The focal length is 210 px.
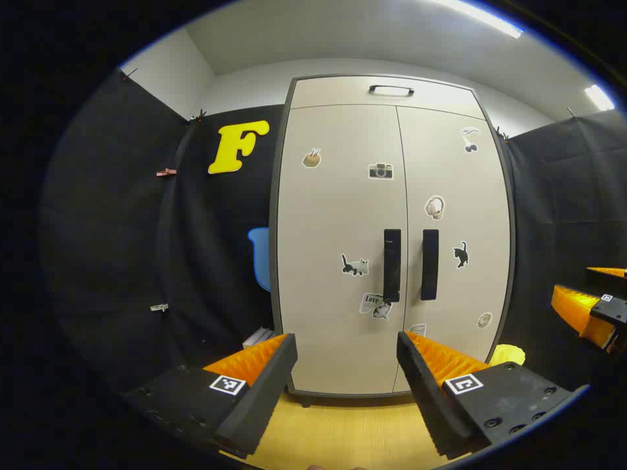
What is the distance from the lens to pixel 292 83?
0.447 meters

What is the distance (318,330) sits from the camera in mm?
396

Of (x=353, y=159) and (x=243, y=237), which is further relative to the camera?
(x=243, y=237)

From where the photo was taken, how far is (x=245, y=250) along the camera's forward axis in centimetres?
86.5

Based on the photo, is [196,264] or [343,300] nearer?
[343,300]

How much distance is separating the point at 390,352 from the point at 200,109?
1.577m

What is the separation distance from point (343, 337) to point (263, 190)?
0.724m

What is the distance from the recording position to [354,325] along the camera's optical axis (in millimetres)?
382

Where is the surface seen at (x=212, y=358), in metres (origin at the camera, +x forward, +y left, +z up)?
(0.836, 0.574, -0.729)

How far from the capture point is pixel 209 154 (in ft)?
2.926

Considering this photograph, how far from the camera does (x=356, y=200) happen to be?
0.389 m

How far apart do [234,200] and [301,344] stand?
2.385 feet

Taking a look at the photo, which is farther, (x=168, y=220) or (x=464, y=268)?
(x=168, y=220)

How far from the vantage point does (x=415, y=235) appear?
0.360 metres

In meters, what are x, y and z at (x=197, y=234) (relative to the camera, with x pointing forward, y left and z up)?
(0.856, 0.535, 0.007)

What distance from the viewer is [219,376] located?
0.243ft

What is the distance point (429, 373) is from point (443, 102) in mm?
607
